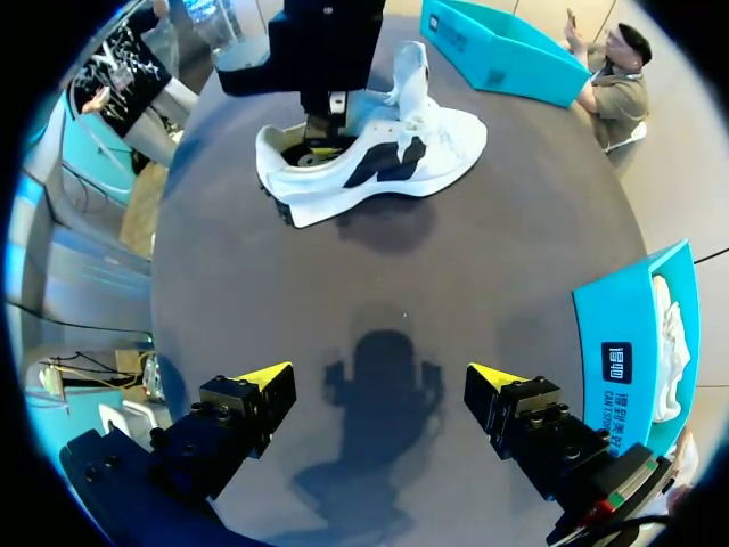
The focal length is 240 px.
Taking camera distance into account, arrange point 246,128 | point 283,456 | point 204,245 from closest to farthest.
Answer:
1. point 283,456
2. point 204,245
3. point 246,128

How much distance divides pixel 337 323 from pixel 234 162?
1.019ft

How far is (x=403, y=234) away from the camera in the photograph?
10.89 inches

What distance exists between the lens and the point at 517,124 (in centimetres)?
31.8

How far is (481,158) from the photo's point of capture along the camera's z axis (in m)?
0.299

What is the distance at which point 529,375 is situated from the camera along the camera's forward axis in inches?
9.56

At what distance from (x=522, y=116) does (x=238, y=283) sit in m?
0.559

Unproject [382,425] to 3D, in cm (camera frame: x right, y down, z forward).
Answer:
(0.2, 16.4, 23.6)

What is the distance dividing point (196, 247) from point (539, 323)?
48.7cm

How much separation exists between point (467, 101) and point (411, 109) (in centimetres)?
25.0

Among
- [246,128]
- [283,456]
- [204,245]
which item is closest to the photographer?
[283,456]

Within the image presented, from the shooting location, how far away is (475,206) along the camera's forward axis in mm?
284

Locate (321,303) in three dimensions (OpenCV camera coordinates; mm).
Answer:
(-66, 26, 262)

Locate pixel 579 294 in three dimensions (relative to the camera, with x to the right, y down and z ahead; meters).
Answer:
(0.286, 0.021, 0.257)

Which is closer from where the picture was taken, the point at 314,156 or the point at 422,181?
the point at 314,156

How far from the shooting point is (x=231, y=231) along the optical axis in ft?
0.920

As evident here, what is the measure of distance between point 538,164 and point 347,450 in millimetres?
499

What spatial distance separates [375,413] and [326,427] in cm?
6.1

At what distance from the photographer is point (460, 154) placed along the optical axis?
253 millimetres

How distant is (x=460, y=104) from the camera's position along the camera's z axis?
12.75 inches

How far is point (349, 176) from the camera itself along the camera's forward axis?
21.7 cm

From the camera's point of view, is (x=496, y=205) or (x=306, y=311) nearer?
(x=306, y=311)
